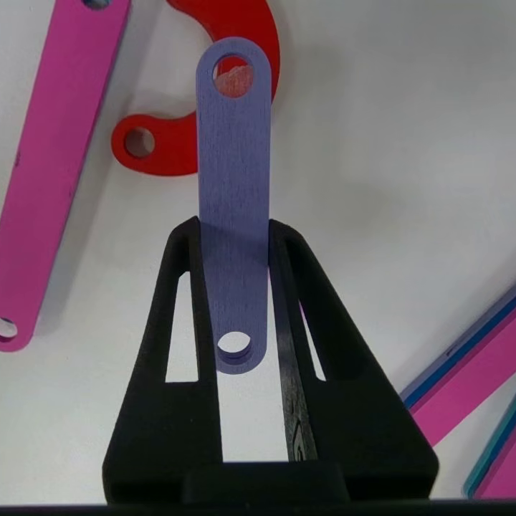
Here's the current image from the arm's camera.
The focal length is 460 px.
**Question:** What is the length of the short purple strip @ (233,180) at its widest or tallest, whichever is longer?
a. 9 centimeters b. 16 centimeters
**Answer:** a. 9 centimeters

**Question:** Confirm or deny: the short purple strip @ (233,180) is wider than 4.2 centimeters.
a. No b. Yes
**Answer:** a. No

**Question:** Between the short purple strip @ (233,180) and the long pink strip @ (50,165), which is nearer the lens?
a. the short purple strip b. the long pink strip
**Answer:** a. the short purple strip

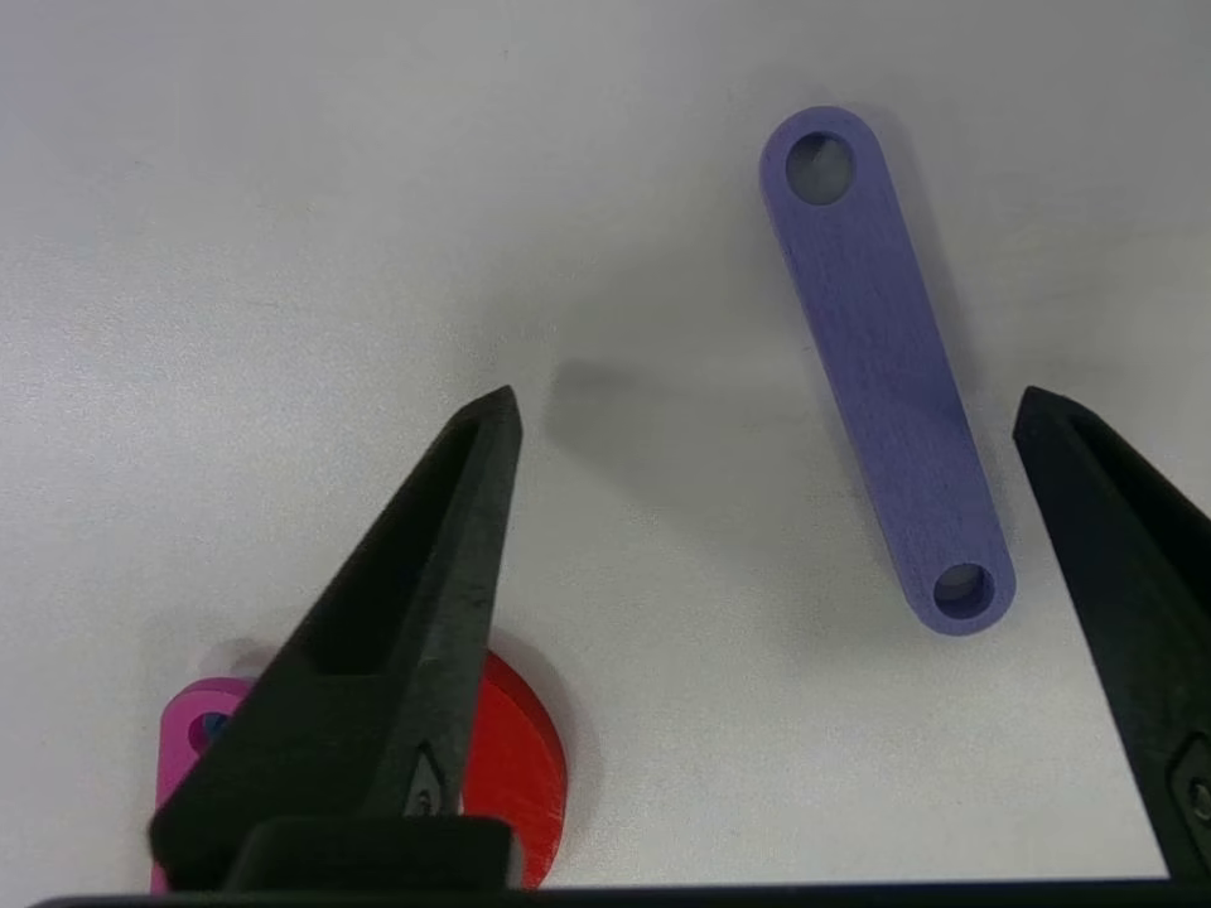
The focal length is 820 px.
**Question:** What is the length of the purple strip at its widest or tallest, whichever is longer?
a. 9 centimeters b. 12 centimeters c. 6 centimeters d. 4 centimeters
**Answer:** a. 9 centimeters

**Question:** Confirm or deny: the purple strip is wider than 3 centimeters.
a. No b. Yes
**Answer:** a. No

